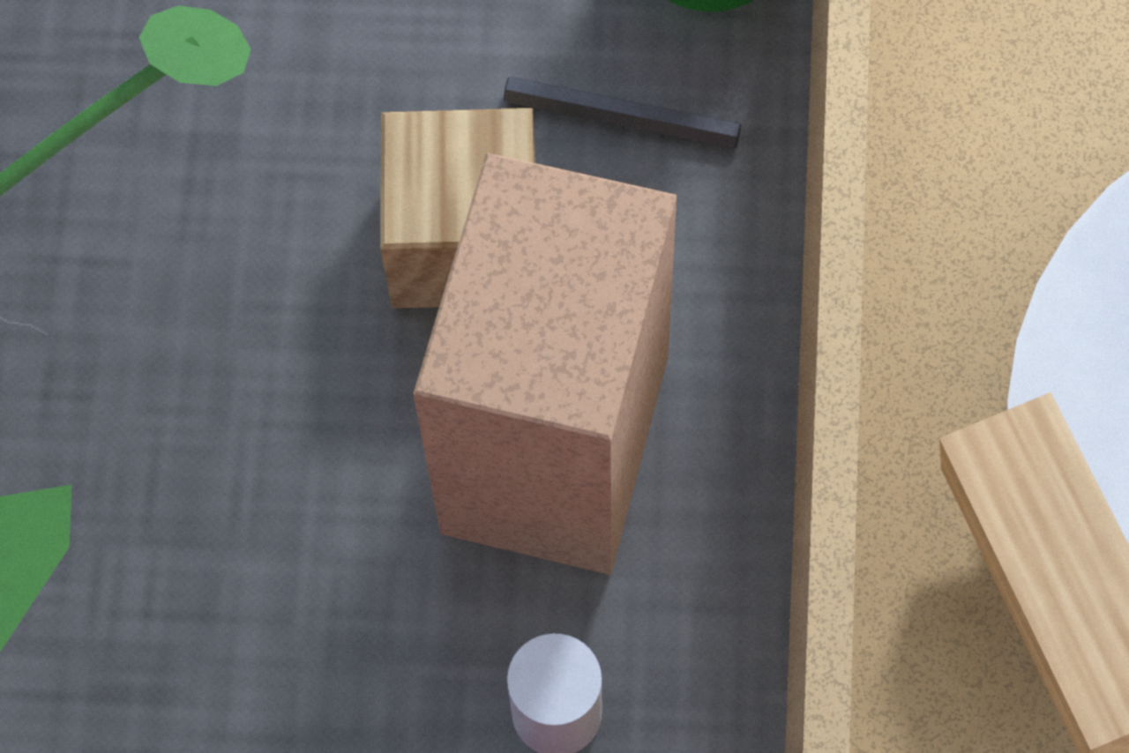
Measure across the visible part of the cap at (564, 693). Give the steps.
True size: about 2.2 cm
Opposite edges: (509, 693), (601, 693)
Size in pixels = 601 - 509 = 92 px
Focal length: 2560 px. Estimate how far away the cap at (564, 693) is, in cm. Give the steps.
Depth = focal length * true size / size in pixels = 2560 * 2.2 / 92 = 61.2 cm
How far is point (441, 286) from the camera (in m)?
0.677
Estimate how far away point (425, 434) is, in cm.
59.8
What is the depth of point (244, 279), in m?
0.695
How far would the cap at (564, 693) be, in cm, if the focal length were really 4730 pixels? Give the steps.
Depth = focal length * true size / size in pixels = 4730 * 2.2 / 92 = 113.1 cm
